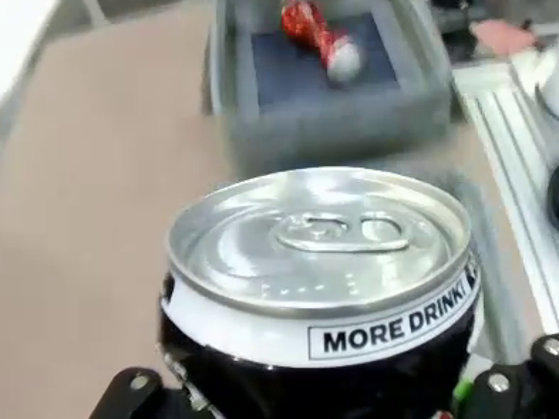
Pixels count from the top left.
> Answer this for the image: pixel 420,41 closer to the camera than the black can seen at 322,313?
No
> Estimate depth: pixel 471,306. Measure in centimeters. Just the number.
9.9
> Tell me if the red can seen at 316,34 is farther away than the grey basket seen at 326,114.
Yes
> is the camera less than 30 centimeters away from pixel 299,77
No
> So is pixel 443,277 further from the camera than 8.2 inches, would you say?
No
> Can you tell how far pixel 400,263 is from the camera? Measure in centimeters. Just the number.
10.0
